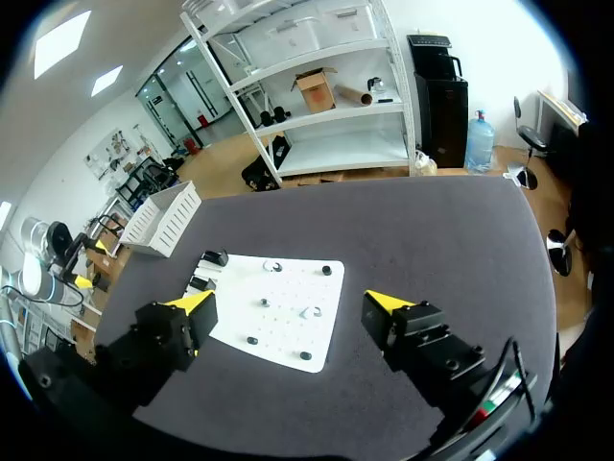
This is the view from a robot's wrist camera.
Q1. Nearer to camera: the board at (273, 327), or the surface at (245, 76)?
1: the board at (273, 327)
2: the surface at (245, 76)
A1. 1

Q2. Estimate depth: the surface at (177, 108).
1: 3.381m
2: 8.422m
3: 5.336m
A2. 1

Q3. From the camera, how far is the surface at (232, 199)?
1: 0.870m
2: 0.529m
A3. 2

